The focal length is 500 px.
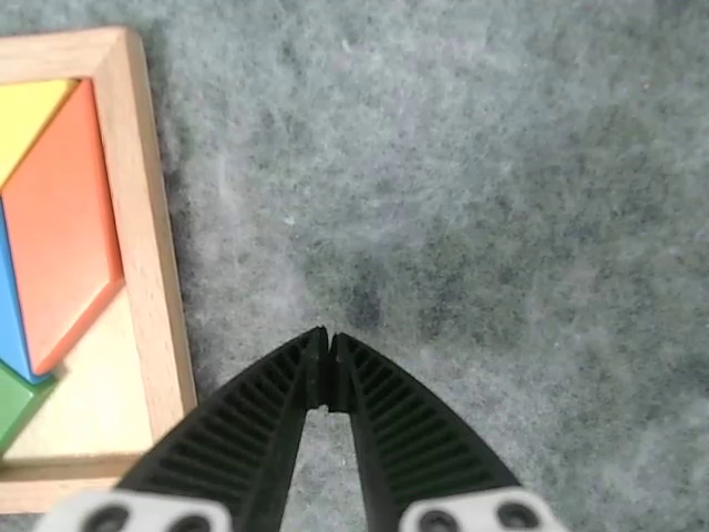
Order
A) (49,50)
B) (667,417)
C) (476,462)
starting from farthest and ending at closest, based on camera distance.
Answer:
(667,417) → (49,50) → (476,462)

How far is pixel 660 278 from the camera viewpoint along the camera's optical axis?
0.130m

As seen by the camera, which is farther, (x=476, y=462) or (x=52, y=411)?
(x=52, y=411)

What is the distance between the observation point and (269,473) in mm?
86

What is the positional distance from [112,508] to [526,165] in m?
0.112

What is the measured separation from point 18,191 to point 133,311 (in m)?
0.040

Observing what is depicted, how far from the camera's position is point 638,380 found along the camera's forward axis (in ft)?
0.445

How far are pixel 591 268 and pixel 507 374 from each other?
35 mm

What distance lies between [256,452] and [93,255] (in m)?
0.069

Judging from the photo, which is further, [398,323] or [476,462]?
[398,323]

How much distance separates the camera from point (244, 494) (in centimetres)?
7.8

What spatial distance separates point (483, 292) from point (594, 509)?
0.231ft

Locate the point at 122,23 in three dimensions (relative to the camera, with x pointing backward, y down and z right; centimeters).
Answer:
(-12.6, -5.9, -5.6)

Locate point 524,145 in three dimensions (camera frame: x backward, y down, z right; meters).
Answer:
(-0.126, -0.028, 0.044)

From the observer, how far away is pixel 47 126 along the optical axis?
12.0 centimetres

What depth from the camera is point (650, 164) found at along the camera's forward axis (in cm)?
12.5

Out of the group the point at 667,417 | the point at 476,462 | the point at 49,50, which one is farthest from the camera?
the point at 667,417

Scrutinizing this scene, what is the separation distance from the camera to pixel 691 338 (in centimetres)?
13.3

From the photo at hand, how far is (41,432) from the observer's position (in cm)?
14.2

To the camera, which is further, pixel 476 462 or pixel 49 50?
pixel 49 50

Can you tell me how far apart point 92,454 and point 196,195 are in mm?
79

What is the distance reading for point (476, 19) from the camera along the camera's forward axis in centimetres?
12.2

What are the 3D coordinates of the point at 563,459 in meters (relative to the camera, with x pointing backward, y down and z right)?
(-0.140, 0.055, 0.059)
